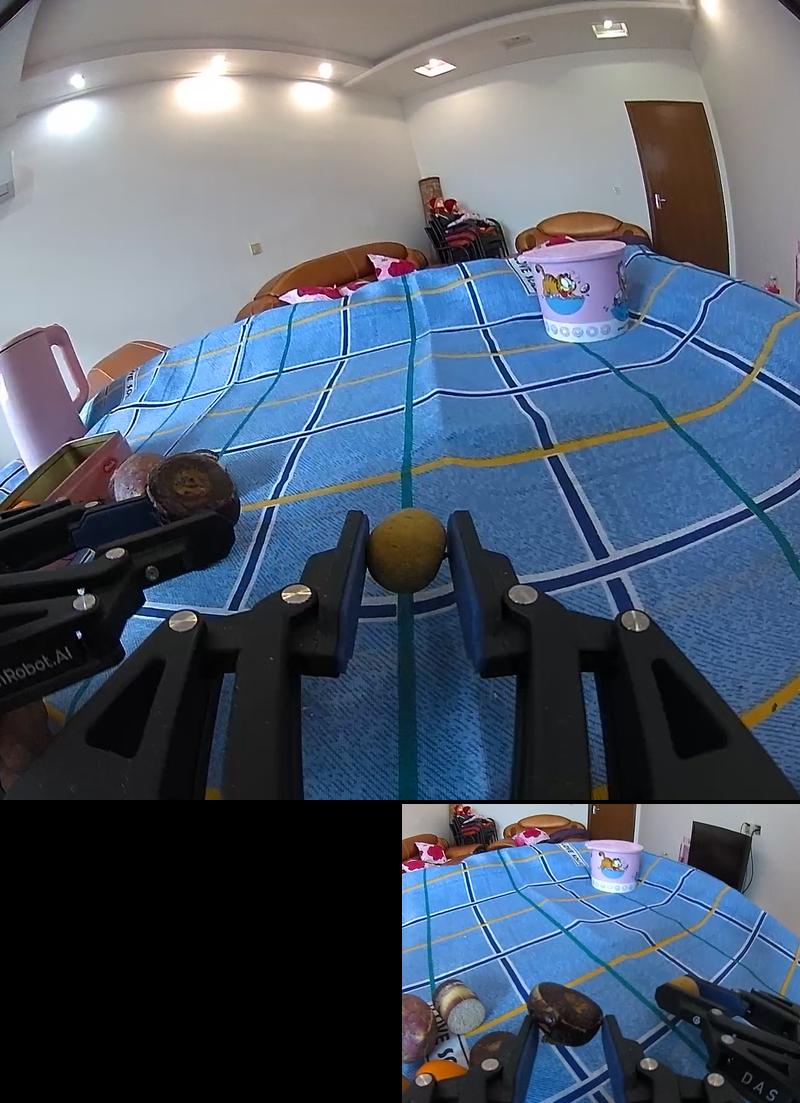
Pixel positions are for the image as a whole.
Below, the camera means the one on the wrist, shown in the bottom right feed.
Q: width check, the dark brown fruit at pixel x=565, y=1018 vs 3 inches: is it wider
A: no
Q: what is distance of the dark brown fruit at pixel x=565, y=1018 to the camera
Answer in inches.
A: approximately 4 inches
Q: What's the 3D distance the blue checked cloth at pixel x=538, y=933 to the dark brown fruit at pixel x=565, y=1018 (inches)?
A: approximately 7 inches
